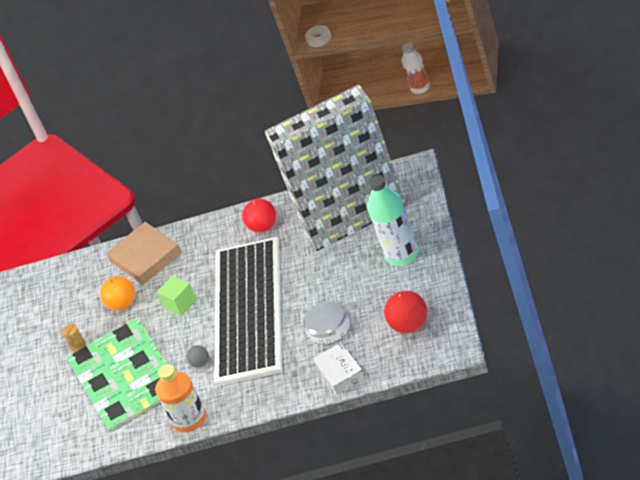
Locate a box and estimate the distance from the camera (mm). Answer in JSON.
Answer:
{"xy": [333, 165], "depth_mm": 3872}

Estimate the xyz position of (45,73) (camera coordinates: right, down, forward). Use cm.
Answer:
(-83.0, -50.3, 606.9)

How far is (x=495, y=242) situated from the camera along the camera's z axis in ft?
16.553

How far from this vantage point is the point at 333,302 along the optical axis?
12.546ft

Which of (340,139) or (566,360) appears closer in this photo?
(340,139)

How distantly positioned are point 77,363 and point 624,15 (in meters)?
2.234

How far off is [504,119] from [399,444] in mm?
1098

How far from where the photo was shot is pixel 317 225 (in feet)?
12.947

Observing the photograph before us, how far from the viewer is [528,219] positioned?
507.1 centimetres

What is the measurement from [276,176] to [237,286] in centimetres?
151.5

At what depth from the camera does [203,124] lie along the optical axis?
5.692 meters

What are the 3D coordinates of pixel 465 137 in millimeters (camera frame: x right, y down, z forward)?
(388, -273, 5351)

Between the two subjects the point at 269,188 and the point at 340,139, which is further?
the point at 269,188

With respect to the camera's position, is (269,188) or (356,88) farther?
(269,188)

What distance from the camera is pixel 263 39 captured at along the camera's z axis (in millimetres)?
5893

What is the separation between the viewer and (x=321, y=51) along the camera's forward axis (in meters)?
5.399

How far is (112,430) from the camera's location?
12.450 ft

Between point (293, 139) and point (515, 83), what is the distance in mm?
1767
